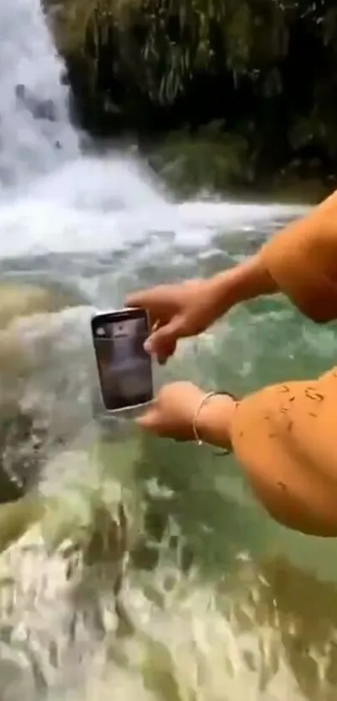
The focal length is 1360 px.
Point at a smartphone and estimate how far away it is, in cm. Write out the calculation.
Position in the image: (123, 358)
Edges: (119, 310), (127, 408)
Span in the image = sqrt((127 - 119)^2 + (408 - 310)^2) = 98 px
Real span ≈ 14.6 cm
Depth = focal length * real span / span in the image = 1360 * 14.6 / 98 = 202.6 cm
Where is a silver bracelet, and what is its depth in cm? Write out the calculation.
Position in the image: (199, 410)
Edges: (201, 444), (213, 391)
Span in the image = sqrt((213 - 201)^2 + (444 - 391)^2) = 54 px
Real span ≈ 6.5 cm
Depth = focal length * real span / span in the image = 1360 * 6.5 / 54 = 163.7 cm
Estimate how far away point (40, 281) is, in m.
2.928
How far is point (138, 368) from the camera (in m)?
2.040
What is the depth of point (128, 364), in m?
2.030
